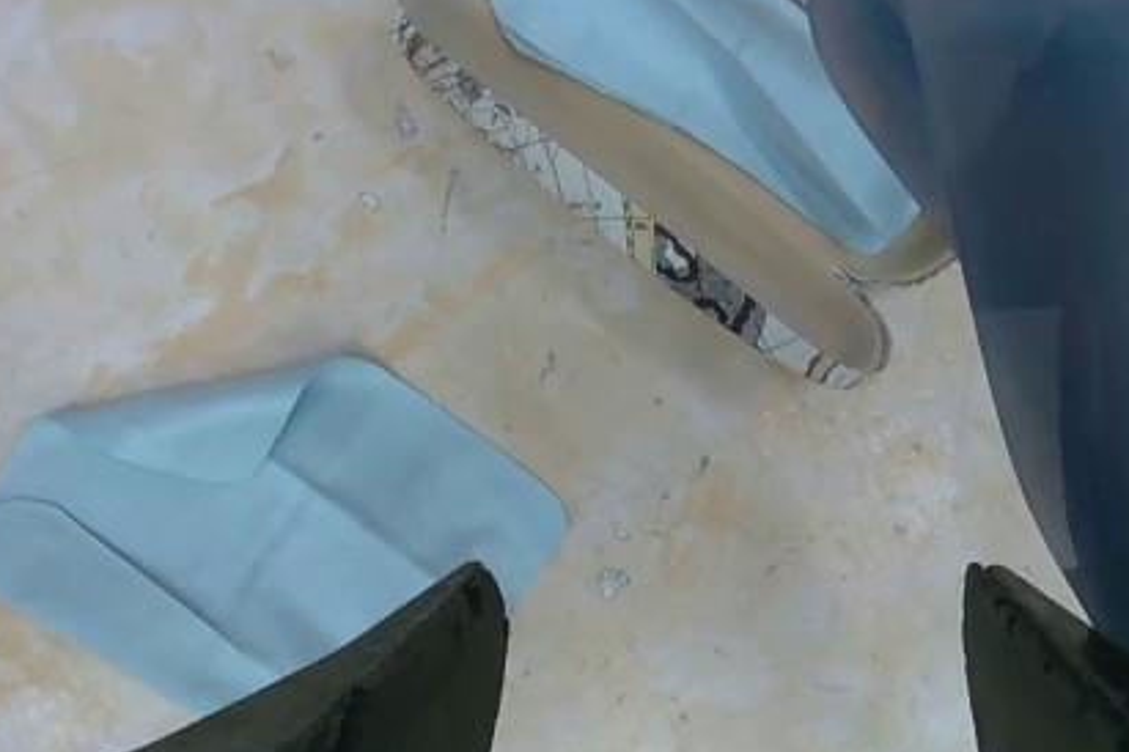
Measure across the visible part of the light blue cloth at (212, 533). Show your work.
Actual size ≈ 13.0 cm
Endpoints: (13, 606), (477, 436)
Size in the image = √((477 − 13)² + (606 − 436)²) = 494 px
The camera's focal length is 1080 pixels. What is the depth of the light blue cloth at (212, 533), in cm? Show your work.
Depth = focal length × actual size / size in the image = 1080 × 13.0 / 494 = 28.4 cm
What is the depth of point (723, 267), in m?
0.270
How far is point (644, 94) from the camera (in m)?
0.309
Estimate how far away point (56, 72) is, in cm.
29.0
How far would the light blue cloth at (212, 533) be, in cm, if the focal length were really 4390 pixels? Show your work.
Depth = focal length × actual size / size in the image = 4390 × 13.0 / 494 = 115.5 cm
